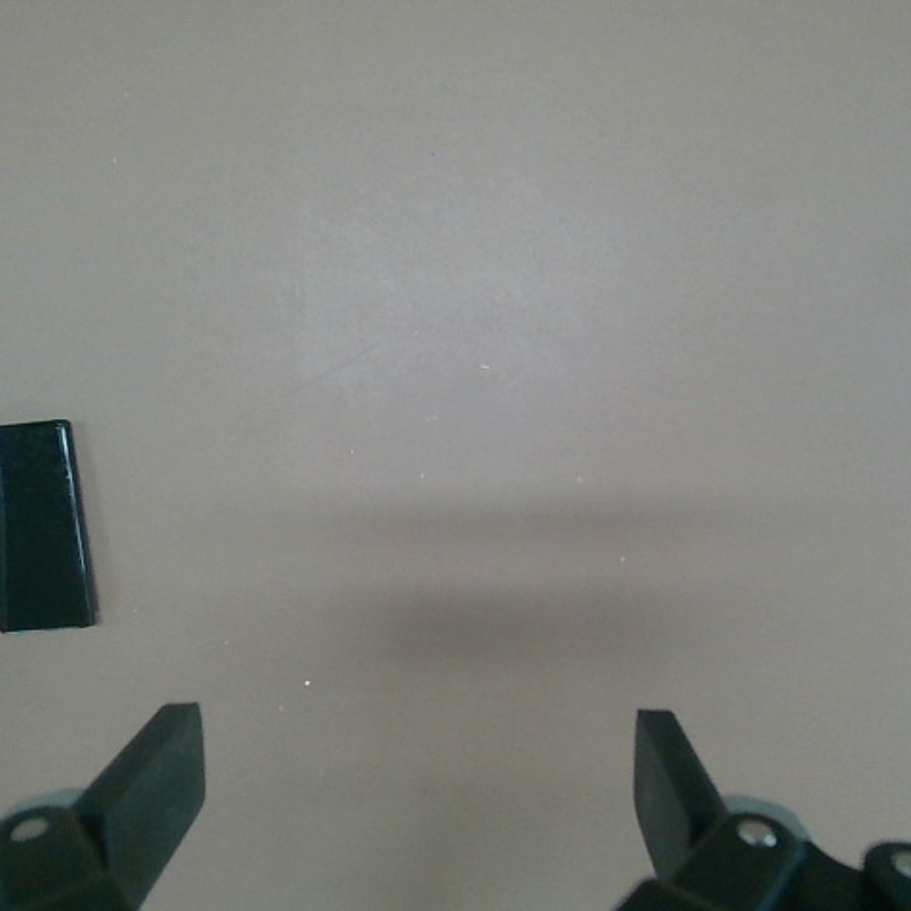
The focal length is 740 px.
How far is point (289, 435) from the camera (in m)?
0.545
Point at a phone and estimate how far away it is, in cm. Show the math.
Pixel: (42, 583)
Opposite edges: (19, 424), (48, 629)
Size in the image = √((48 − 19)² + (629 − 424)²) = 207 px
Real size ≈ 15.7 cm
Distance from the camera = focal length × real size ÷ size in the image = 740 × 15.7 ÷ 207 = 56.1 cm
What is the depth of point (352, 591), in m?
0.557
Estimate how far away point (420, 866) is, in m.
0.579
